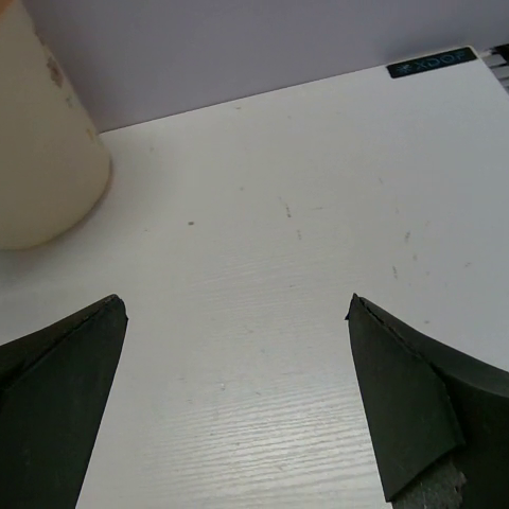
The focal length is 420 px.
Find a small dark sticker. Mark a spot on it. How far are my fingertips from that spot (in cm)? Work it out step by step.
Where the fingertips would meet: pixel (236, 307), depth ≈ 14.9 cm
Small dark sticker: pixel (455, 57), depth ≈ 53.9 cm
Ahead = object depth - fingertip depth = 53.9 - 14.9 = 39.0 cm
Right of the fingertips ≈ 27.1 cm
Down from the fingertips ≈ -28.3 cm
Straight-line distance = sqrt(ahead^2 + right^2 + down^2) = sqrt(39.0^2 + 27.1^2 + (-28.3)^2) = 55.3 cm
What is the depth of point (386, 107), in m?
0.514
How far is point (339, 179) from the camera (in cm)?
46.4
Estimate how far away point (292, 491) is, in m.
0.302
